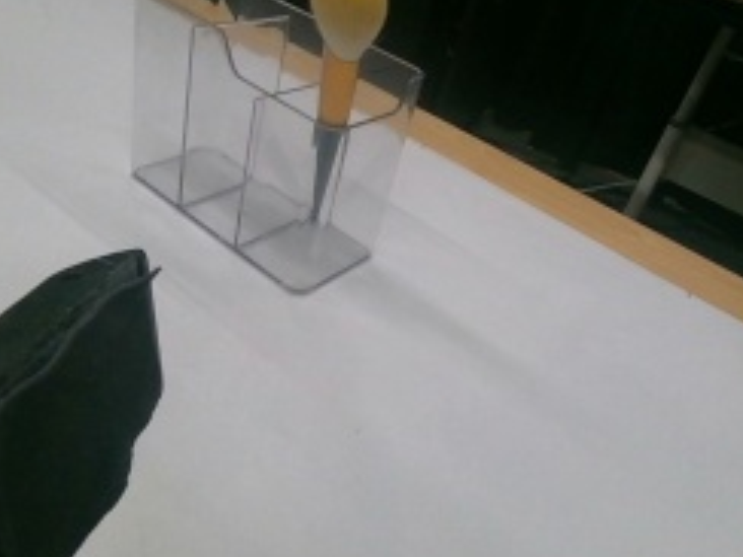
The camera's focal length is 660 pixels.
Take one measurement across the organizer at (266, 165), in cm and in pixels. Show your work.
True span: about 13.6 cm
Edge pixels: (135, 70), (388, 197)
Apparent span = sqrt((388 - 135)^2 + (197 - 70)^2) = 283 px
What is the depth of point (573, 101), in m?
2.131
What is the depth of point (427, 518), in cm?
22.8
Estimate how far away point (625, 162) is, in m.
2.114
